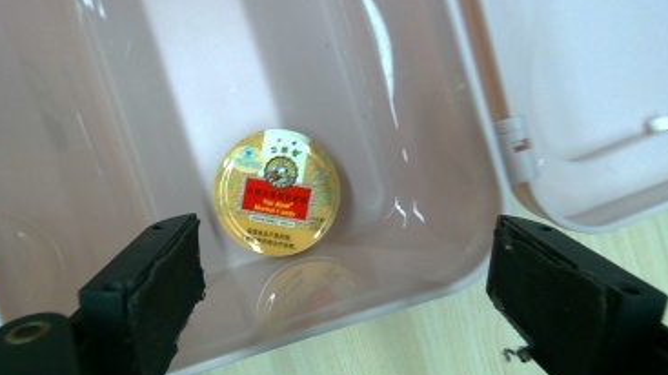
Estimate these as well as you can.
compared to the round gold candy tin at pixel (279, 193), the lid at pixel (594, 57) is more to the right in this shot.
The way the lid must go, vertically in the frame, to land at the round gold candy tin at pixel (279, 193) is down.
